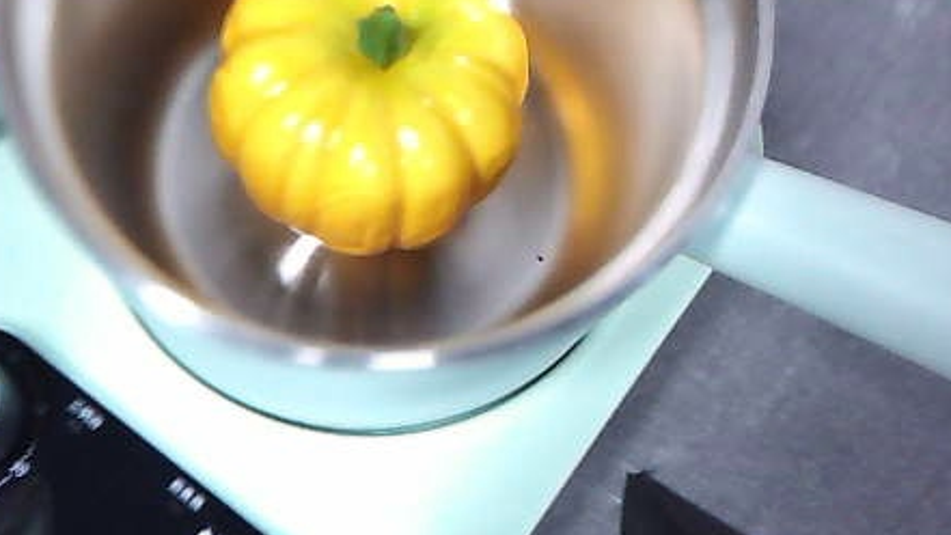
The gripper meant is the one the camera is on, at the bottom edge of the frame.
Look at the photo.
Quick sanity check: is the glossy yellow ribbed pumpkin at [369, 85] closer than 20 centimeters to the end effector tips? (Y/N)
Y
